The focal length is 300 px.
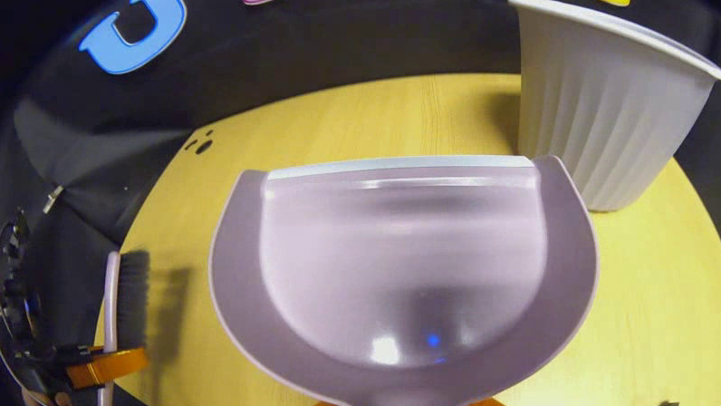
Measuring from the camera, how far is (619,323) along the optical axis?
0.437 ft

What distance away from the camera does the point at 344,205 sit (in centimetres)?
16.8

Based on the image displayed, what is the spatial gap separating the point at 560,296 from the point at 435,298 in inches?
2.53

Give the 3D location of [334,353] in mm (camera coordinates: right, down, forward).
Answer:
(-16, 85, 128)

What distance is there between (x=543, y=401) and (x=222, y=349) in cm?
26.6

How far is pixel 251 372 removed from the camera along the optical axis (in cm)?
18.8

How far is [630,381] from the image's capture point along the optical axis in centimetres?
9.9

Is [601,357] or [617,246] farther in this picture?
[617,246]

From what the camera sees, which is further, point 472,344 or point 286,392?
point 286,392

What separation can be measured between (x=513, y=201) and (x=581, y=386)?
157mm

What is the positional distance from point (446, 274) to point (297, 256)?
3.30 inches

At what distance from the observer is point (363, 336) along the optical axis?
13.2 centimetres

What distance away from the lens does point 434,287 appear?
0.455 feet

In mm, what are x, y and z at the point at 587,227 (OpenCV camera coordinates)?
(111, 9, 111)

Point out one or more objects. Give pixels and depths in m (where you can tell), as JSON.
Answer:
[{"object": "lilac dustpan", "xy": [405, 266], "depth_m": 0.147}, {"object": "white ribbed bin", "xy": [605, 112]}]

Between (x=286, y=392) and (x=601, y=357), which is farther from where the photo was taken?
(x=286, y=392)

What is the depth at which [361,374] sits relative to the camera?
0.11 meters

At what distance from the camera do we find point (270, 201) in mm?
179
